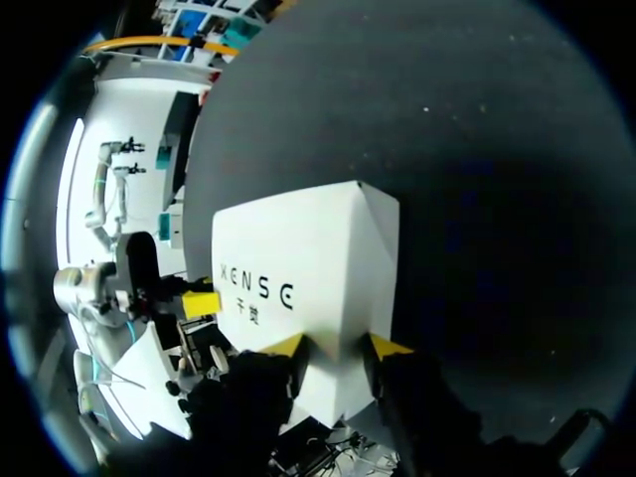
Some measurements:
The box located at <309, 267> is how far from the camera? 10.4 cm
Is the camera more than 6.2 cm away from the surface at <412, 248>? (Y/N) Y
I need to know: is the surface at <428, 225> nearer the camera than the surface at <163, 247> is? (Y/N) Y
